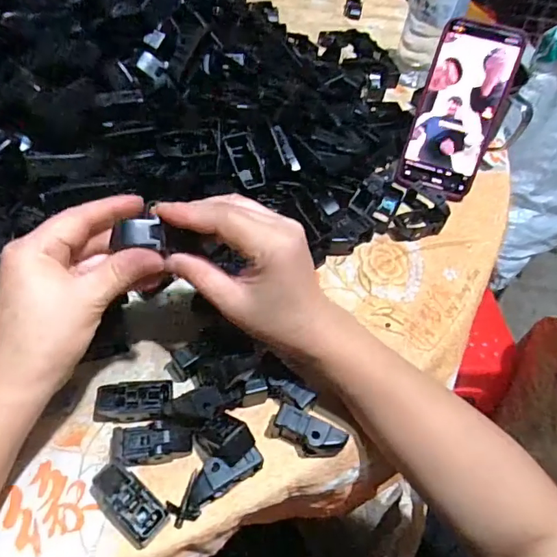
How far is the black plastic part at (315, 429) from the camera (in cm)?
32.5
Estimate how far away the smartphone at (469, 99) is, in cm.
46.4
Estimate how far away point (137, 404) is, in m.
0.320
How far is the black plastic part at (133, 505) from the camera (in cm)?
29.1
